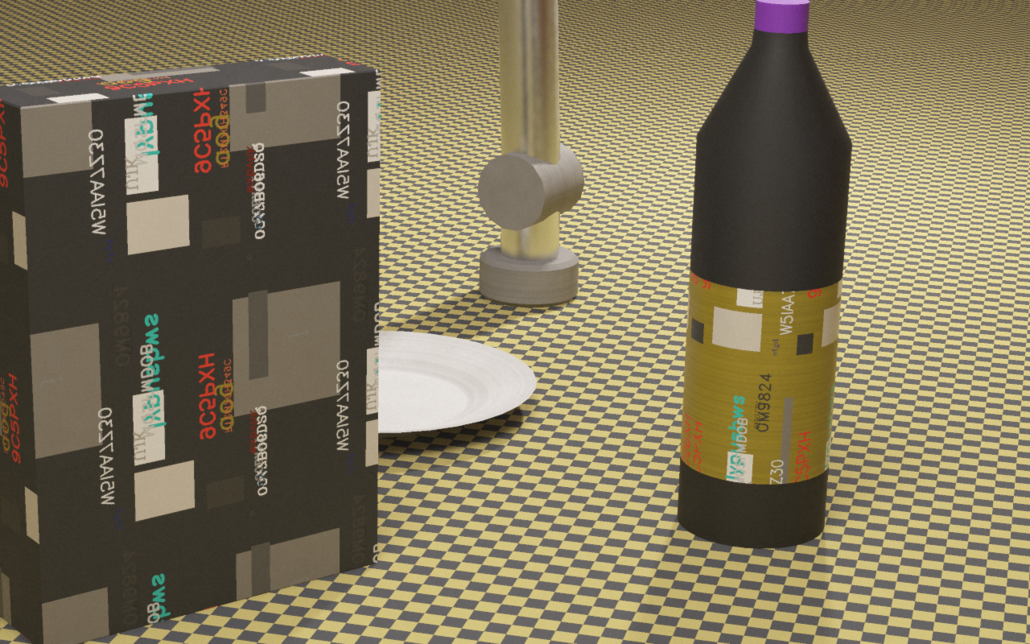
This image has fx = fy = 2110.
In camera coordinates, the bottle seen at (764, 295) has a depth of 46.3 inches.
In the real scene, the bottle seen at (764, 295) and the surface at (278, 145) are separated by 11.4 inches, point to point.
The scene depth at the surface at (278, 145) is 42.4 inches.
In this image, the depth of the surface at (828, 373) is roughly 47.6 inches.
The surface at (6, 577) sits 42.9 inches from the camera.
The surface at (385, 171) and the surface at (6, 577) sit about 43.0 inches from each other.
The straight-line distance between the surface at (250, 175) and the surface at (828, 373) is 14.1 inches.
Of the two, the surface at (250, 175) and the surface at (385, 171), the farther is the surface at (385, 171).
